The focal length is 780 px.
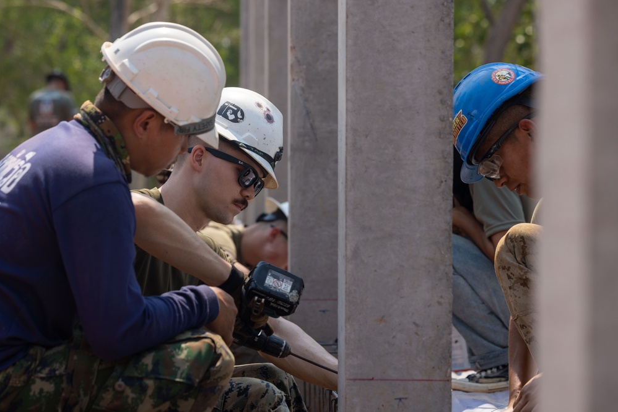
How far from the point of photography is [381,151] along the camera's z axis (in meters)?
3.05

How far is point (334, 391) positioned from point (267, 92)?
5.03 m

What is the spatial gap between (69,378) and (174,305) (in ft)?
1.39

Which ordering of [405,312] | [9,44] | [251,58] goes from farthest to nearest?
[9,44] → [251,58] → [405,312]

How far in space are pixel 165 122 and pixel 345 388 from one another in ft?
4.11

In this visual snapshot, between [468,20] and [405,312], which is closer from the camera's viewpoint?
[405,312]

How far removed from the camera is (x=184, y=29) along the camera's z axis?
9.82ft

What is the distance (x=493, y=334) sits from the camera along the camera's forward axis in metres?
4.80

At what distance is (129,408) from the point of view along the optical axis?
2645 mm

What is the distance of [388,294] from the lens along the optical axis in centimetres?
306

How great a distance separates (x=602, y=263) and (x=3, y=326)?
1968mm

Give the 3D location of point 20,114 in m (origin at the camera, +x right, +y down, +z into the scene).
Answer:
(-8.04, -2.57, 21.73)

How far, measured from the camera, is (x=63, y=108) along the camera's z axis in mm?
12312

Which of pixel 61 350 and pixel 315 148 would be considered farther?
pixel 315 148

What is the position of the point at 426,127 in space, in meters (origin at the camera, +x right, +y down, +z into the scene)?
(0.46, -0.31, 3.05)

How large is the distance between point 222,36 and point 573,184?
73.4 ft

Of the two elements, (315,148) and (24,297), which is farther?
(315,148)

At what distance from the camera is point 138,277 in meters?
3.58

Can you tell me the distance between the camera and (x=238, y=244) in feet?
22.4

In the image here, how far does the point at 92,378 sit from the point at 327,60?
3.50m

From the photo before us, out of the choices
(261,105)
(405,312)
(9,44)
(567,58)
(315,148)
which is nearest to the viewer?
(567,58)

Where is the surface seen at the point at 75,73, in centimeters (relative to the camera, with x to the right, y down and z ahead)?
(-558, -317, 1861)

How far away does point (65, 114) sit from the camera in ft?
40.5
